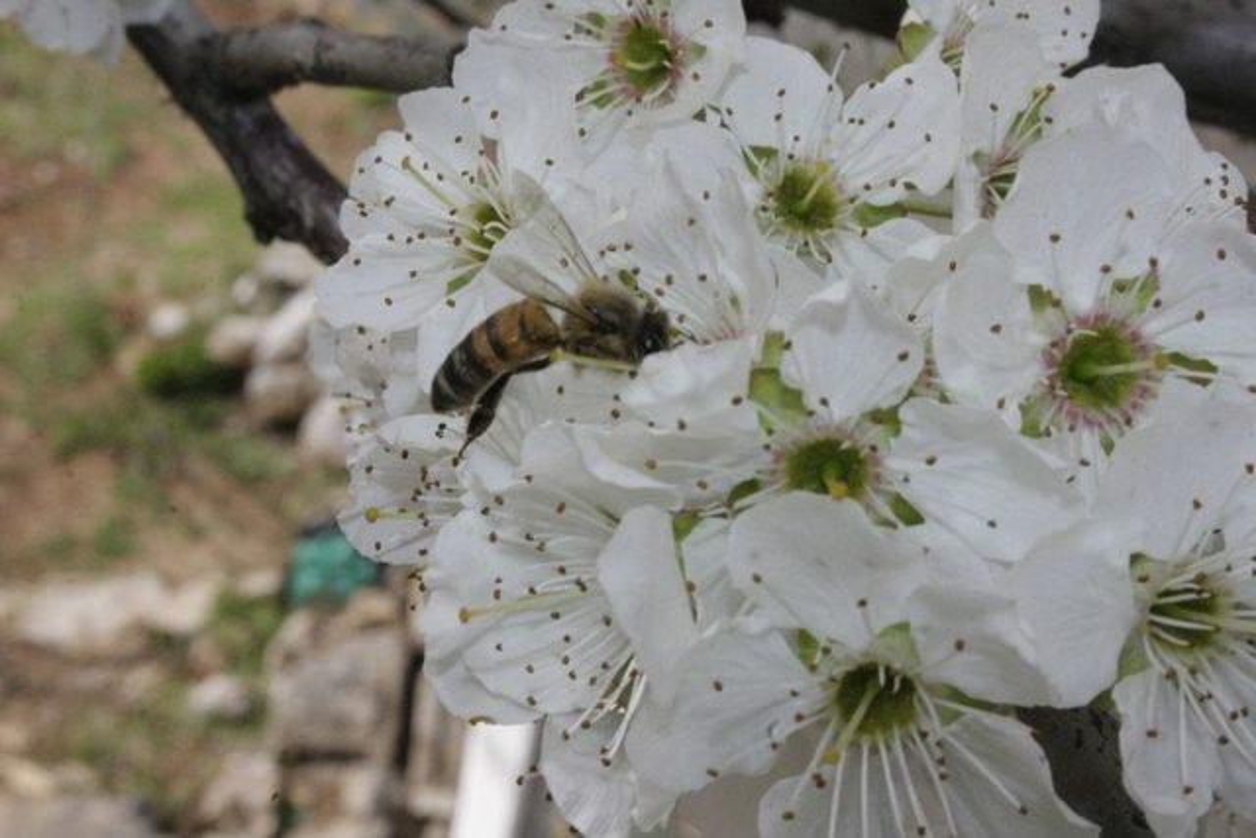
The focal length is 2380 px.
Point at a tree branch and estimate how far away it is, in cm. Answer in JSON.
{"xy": [326, 57], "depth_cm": 16.8}
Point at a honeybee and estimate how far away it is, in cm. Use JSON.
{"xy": [536, 328], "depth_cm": 12.7}
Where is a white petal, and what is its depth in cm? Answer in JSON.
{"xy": [823, 566], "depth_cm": 11.3}
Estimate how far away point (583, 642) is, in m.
0.126
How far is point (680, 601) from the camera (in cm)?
11.6
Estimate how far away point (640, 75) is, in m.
0.137
